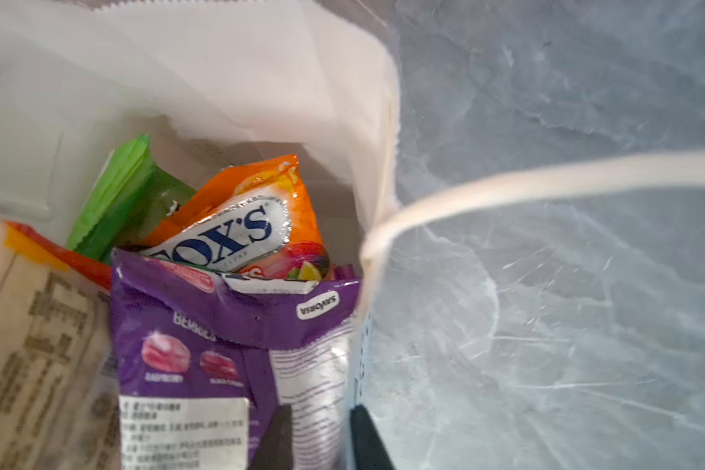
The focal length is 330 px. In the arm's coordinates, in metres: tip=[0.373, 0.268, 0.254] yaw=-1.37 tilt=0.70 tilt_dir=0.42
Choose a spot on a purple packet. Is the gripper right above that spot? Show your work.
Purple packet: pixel (230, 320)
Spot straight below the gripper: (358, 342)
Gap right in the image: about -0.043 m
Gap up in the image: about 0.025 m
Image right, in the arm's axes = (cos(yaw), sin(yaw)) = (cos(-1.37), sin(-1.37)) = (0.199, -0.980)
Image up, in the arm's axes = (-sin(yaw), cos(yaw)) = (0.980, 0.199)
Move = gap right * image right + gap up * image up = -0.043 * (0.199, -0.980) + 0.025 * (0.980, 0.199) = (0.016, 0.047) m
Goal = tip + move = (0.373, 0.268) + (0.016, 0.047) = (0.389, 0.315) m
Length of the move = sqrt(0.016^2 + 0.047^2) = 0.050 m
Lined up (within 0.02 m)? 0.050 >= 0.02, so no
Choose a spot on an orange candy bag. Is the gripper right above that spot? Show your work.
Orange candy bag: pixel (243, 228)
Spot straight below the gripper: (358, 342)
Gap right in the image: about -0.050 m
Gap up in the image: about 0.069 m
Image right, in the arm's axes = (cos(yaw), sin(yaw)) = (cos(-1.37), sin(-1.37)) = (0.199, -0.980)
Image up, in the arm's axes = (-sin(yaw), cos(yaw)) = (0.980, 0.199)
Move = gap right * image right + gap up * image up = -0.050 * (0.199, -0.980) + 0.069 * (0.980, 0.199) = (0.058, 0.063) m
Goal = tip + move = (0.373, 0.268) + (0.058, 0.063) = (0.431, 0.331) m
Length of the move = sqrt(0.058^2 + 0.063^2) = 0.086 m
Lined up (within 0.02 m)? 0.086 >= 0.02, so no
